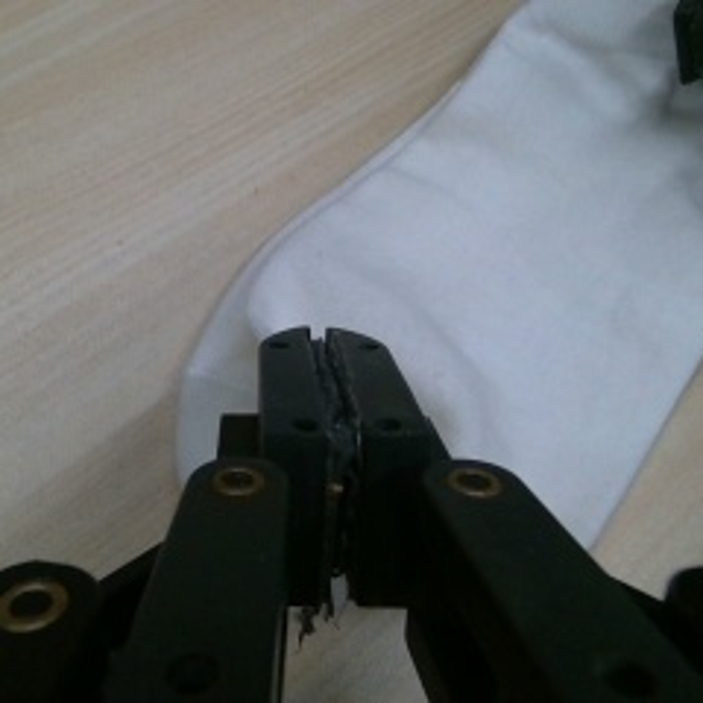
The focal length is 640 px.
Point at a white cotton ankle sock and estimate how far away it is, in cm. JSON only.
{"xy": [537, 247], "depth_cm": 15.0}
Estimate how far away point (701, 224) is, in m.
0.159
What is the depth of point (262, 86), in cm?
16.2
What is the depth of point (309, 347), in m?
0.094
